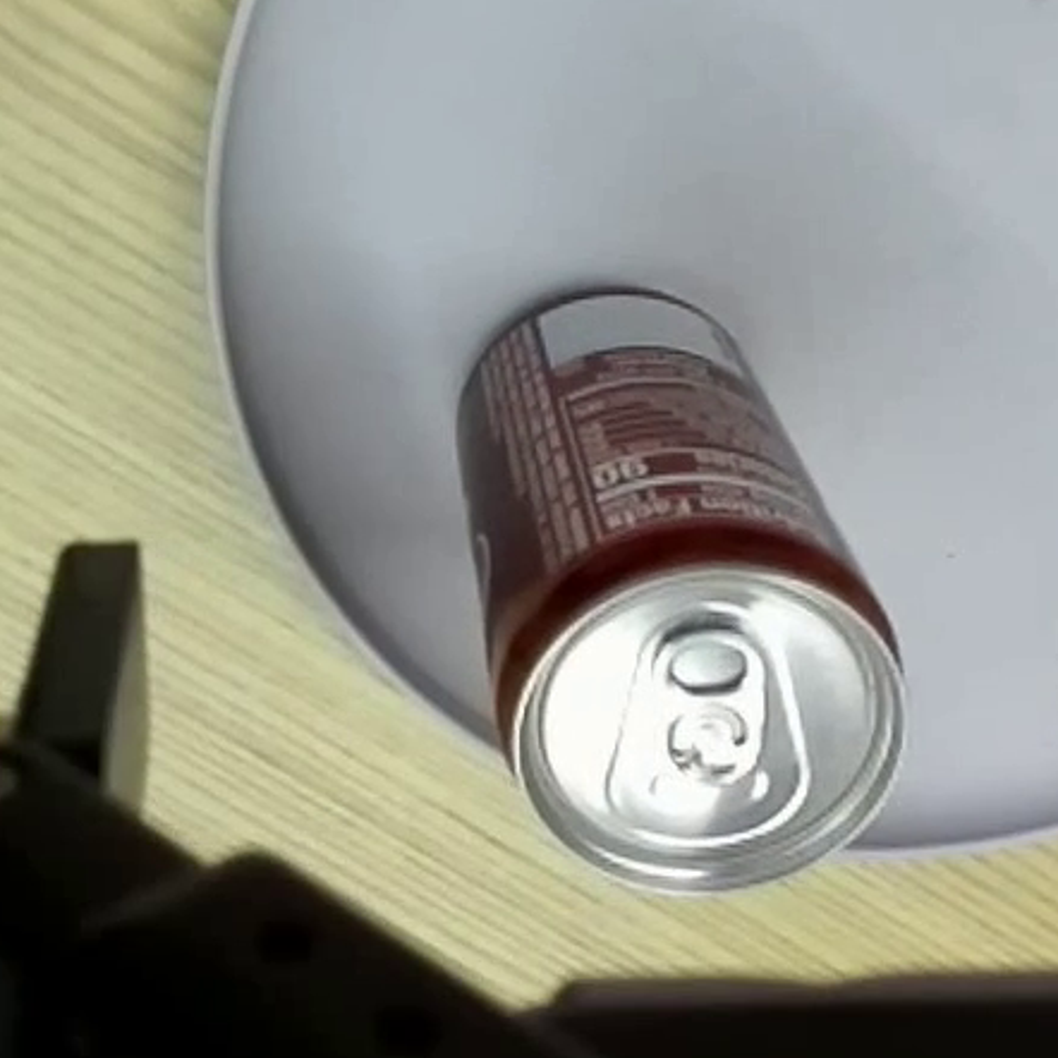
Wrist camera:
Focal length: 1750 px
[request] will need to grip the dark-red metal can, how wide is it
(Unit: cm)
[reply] 5.3
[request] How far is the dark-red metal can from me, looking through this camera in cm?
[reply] 23.1
